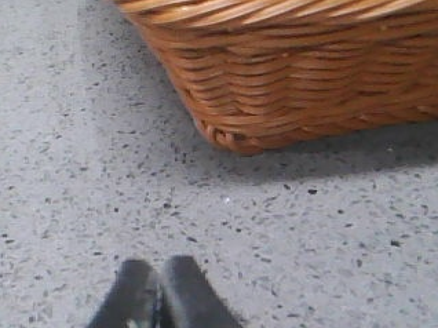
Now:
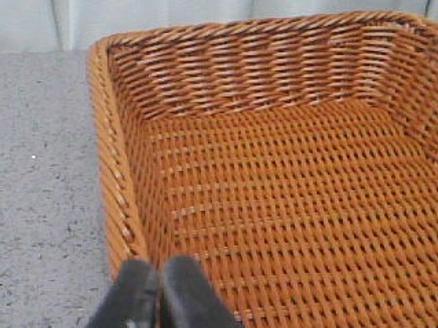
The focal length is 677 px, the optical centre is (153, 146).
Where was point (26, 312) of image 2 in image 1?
out of view
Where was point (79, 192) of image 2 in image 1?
out of view
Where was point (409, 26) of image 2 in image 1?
out of view
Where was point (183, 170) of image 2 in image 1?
out of view
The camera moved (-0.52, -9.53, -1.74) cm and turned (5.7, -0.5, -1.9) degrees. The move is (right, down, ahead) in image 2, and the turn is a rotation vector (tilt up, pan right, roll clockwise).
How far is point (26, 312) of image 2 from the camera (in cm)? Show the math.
Match in image 1: out of view, so can't triangulate
Depth by eye ≈ 32.6 cm
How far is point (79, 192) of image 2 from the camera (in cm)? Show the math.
Match in image 1: out of view, so can't triangulate
Depth by eye ≈ 41.5 cm
